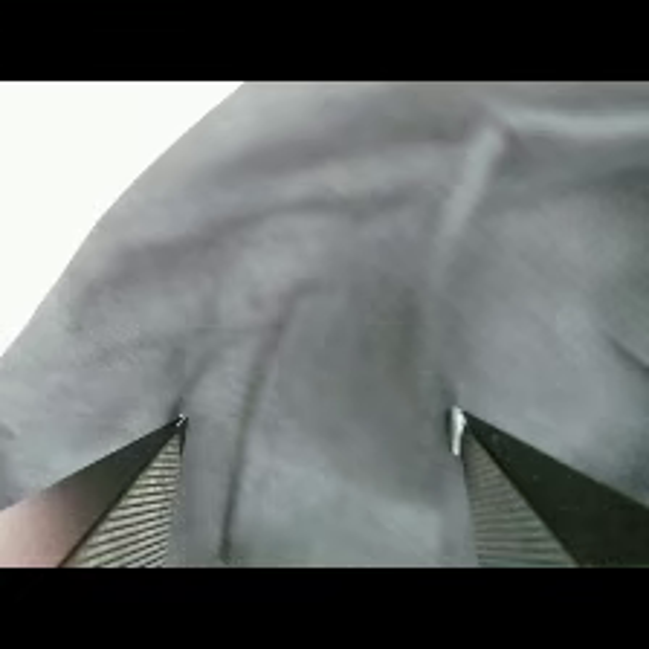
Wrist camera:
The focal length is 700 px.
20 cm: is the surface at (198, 102) farther than that from the camera? Write 1 for yes and 0 for no. -> 0
Estimate how far from the lens the surface at (50, 183) is. Report lengths in centimetres. Roughly is fine. Leave out the unit. -> 17
i need the depth for the surface at (73, 166)
Report lengths in centimetres. Roughly is fine. Leave out the unit. -> 17
I'd like the distance from the camera to the surface at (42, 175). Report lengths in centimetres. Roughly is fine. Leave out the unit. -> 17
Need depth of the surface at (76, 105) from the camera. Report lengths in centimetres. Roughly is fine. Leave out the unit. -> 17
